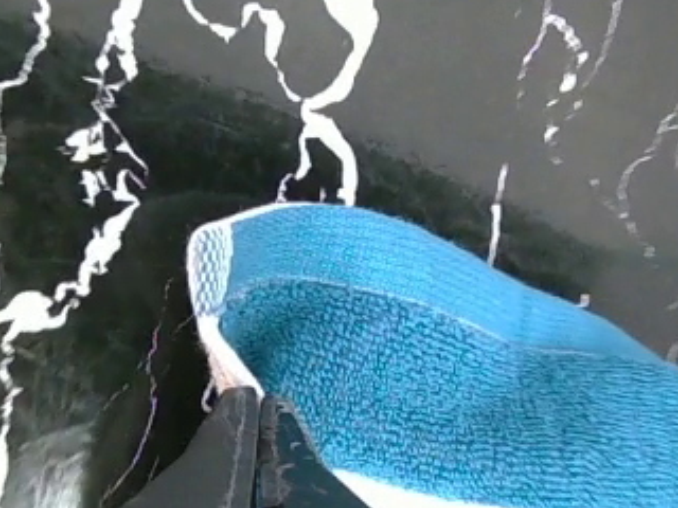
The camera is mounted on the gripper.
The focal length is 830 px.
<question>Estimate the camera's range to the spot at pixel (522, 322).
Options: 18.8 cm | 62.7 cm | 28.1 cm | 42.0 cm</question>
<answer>18.8 cm</answer>
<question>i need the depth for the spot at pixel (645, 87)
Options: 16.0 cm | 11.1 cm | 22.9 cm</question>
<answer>22.9 cm</answer>
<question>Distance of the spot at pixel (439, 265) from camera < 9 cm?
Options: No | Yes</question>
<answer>No</answer>
